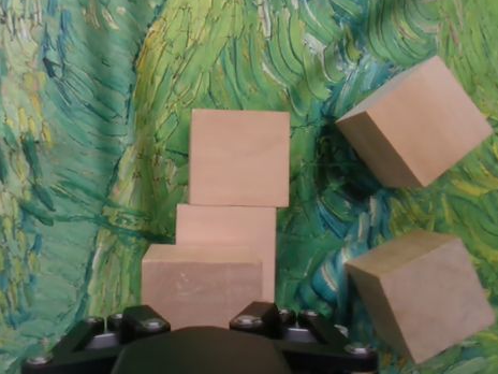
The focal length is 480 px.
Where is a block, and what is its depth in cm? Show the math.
Pixel: (421, 291)
Edge pixels: (396, 238), (448, 347)
Size in pixels = √((448 − 396)² + (347 − 238)²) = 121 px
Physical size ≈ 7.7 cm
Distance = focal length × physical size ÷ size in pixels = 480 × 7.7 ÷ 121 = 30.5 cm
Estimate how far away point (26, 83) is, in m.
0.340
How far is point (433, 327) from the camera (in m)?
0.296
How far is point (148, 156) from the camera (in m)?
0.342
